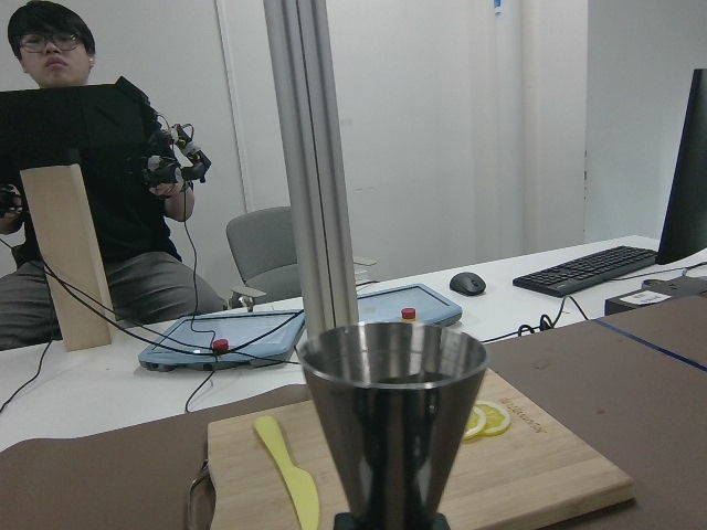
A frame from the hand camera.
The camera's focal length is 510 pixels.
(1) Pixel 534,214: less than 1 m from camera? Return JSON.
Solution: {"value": false}
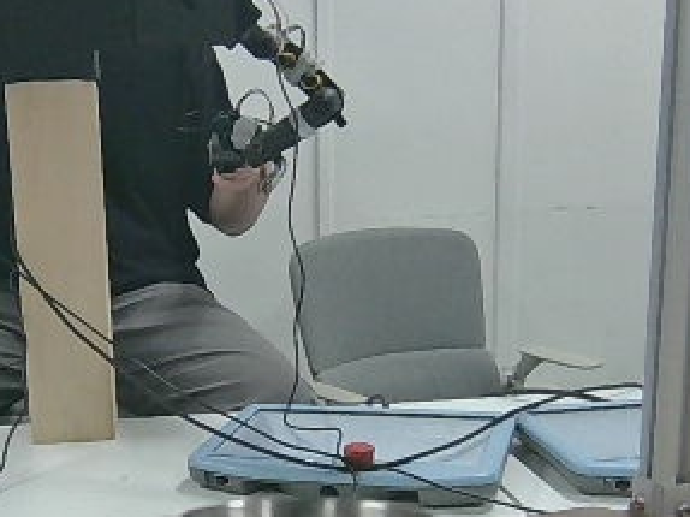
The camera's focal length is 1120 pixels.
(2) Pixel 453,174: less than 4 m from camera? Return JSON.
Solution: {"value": true}
